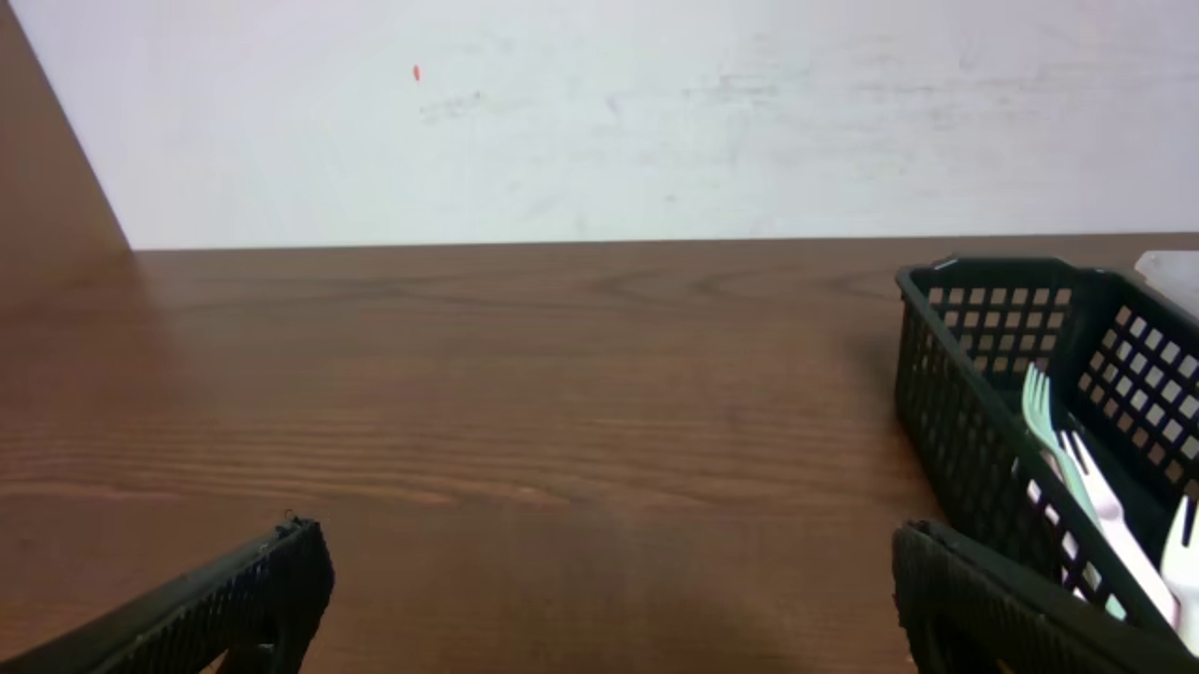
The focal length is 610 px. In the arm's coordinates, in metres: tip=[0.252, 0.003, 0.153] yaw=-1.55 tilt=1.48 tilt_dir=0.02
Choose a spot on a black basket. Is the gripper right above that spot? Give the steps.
Black basket: pixel (973, 375)
Where the gripper would land: below the image
Error right in the image ≈ 0.159 m
Error up in the image ≈ 0.152 m
Image right, in the arm's axes = (cos(yaw), sin(yaw)) = (cos(-1.55), sin(-1.55)) = (0.021, -1.000)
Image up, in the arm's axes = (-sin(yaw), cos(yaw)) = (1.000, 0.021)
Move = error right · image right + error up · image up = 0.159 · (0.021, -1.000) + 0.152 · (1.000, 0.021) = (0.155, -0.156) m
Target = tip + move = (0.252, 0.003) + (0.155, -0.156) = (0.407, -0.153) m
Length of the move = √(0.155² + (-0.156)²) = 0.220 m
Lined up (within 0.02 m)? 0.220 ≥ 0.02, so no
